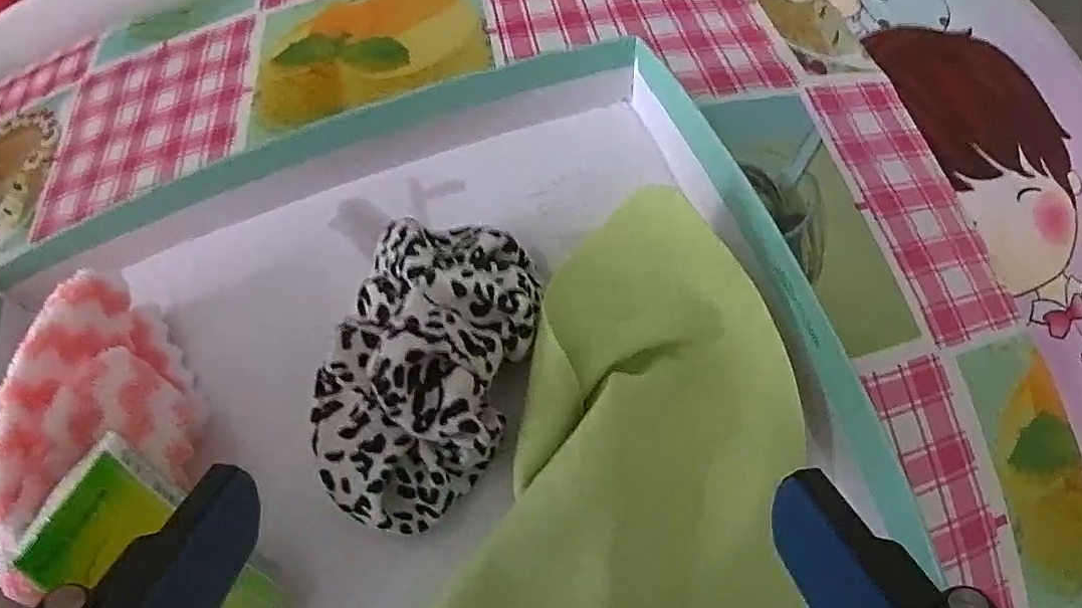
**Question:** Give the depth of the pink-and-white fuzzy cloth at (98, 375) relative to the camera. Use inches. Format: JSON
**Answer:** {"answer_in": 6.1}

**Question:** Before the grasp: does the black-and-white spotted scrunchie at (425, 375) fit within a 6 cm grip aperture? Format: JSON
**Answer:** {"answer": true}

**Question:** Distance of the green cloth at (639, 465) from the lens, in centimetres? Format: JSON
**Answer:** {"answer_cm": 15.3}

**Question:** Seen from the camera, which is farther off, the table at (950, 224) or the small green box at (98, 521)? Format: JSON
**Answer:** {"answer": "table"}

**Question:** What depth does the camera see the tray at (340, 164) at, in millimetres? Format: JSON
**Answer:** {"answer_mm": 219}

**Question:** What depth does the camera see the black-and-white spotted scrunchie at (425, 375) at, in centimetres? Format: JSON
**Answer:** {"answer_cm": 15.1}

